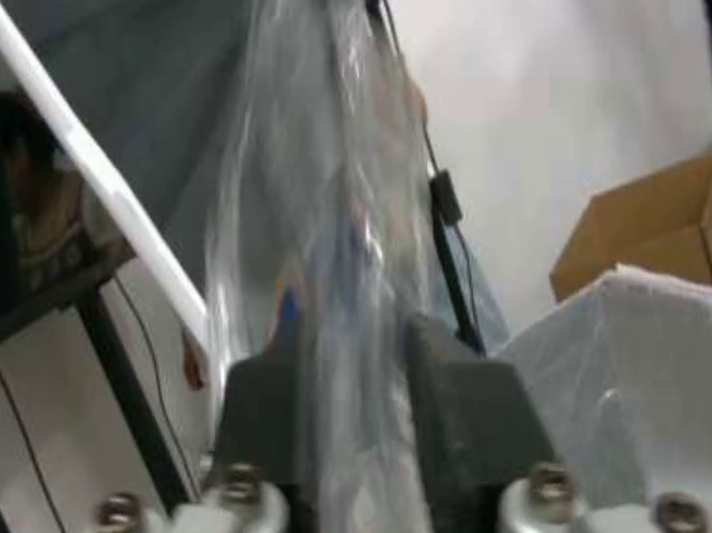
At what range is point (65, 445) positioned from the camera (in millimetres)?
948

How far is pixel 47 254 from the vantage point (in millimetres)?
761

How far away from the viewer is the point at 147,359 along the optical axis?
124.5cm

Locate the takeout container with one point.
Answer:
(339, 255)

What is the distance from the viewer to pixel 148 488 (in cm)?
114.3

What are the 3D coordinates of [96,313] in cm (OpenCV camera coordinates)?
(-49.0, 6.8, 111.3)

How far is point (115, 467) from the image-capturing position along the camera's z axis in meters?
1.061

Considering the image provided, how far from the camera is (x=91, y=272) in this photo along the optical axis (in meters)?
0.841

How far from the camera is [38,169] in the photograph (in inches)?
30.94

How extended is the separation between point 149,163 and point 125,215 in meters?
0.061

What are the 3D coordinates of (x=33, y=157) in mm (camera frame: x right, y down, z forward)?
(-427, -108, 784)

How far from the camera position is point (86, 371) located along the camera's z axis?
1.065 meters

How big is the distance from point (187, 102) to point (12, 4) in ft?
0.710
